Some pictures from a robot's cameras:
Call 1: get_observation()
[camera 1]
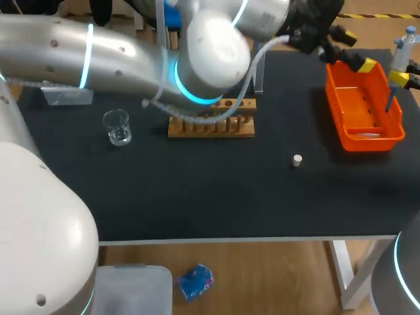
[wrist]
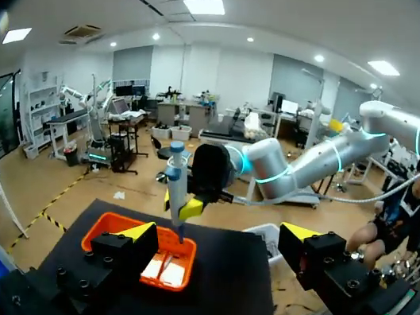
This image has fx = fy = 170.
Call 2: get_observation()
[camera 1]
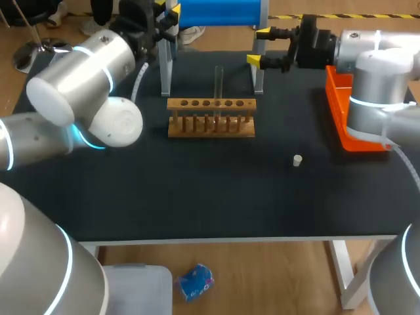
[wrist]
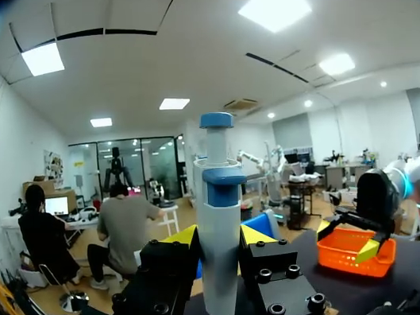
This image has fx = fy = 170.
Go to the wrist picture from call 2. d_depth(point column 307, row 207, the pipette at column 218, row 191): 2.789 m
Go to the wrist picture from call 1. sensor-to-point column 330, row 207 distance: 1.852 m
